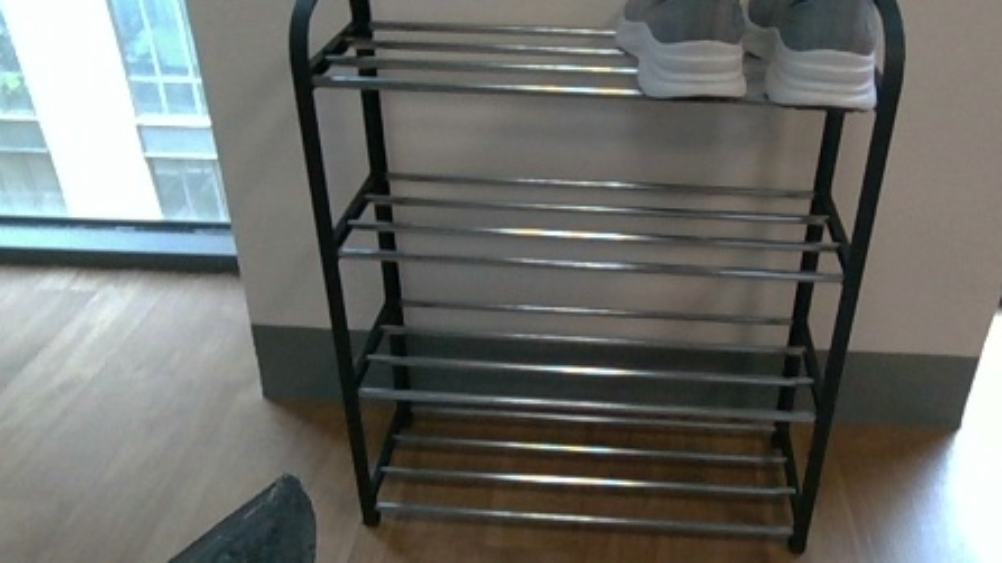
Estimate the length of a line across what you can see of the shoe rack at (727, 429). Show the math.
Physical size ≈ 50.0 cm
Opposite edges: (318, 250), (863, 268)
Size in the image = √((863 − 318)² + (268 − 250)²) = 545 px
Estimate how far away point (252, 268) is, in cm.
105.5
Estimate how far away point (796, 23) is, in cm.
63.6
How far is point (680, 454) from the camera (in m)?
1.015
